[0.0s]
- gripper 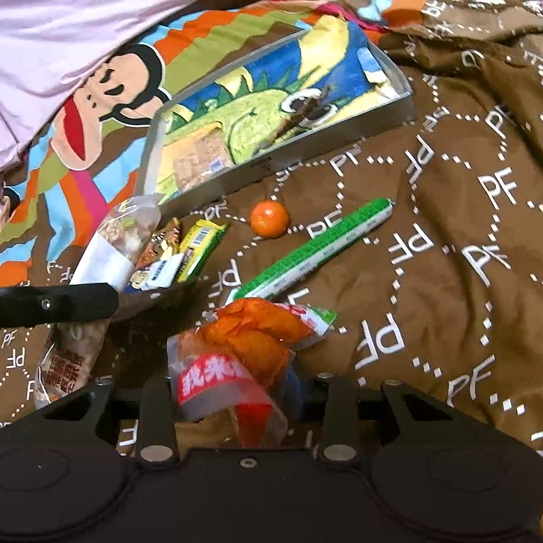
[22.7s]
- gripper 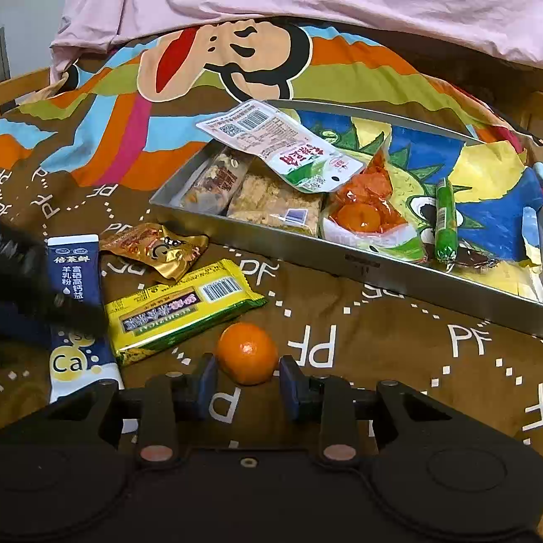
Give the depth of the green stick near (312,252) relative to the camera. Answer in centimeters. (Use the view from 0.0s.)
Somewhere near 20.8 centimeters.
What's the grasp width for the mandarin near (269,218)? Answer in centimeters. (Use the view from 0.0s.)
My estimate is 3.5 centimeters.
